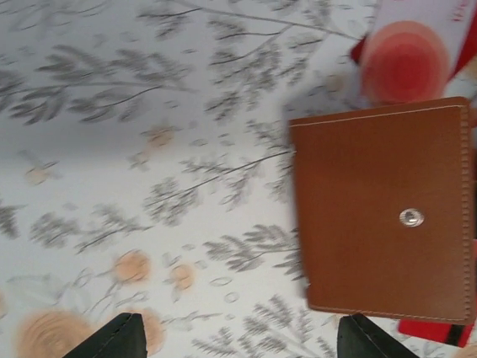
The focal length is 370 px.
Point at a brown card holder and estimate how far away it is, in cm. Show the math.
Location: (385, 157)
Edges: (379, 108), (393, 318)
Span in the image = √((393 - 379)² + (318 - 108)²) = 210 px
Actual span ≈ 10.3 cm
Depth = focal length × actual span / span in the image = 370 × 10.3 / 210 = 18.1 cm
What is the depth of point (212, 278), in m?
0.201
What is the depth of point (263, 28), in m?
0.185
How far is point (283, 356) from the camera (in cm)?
21.6
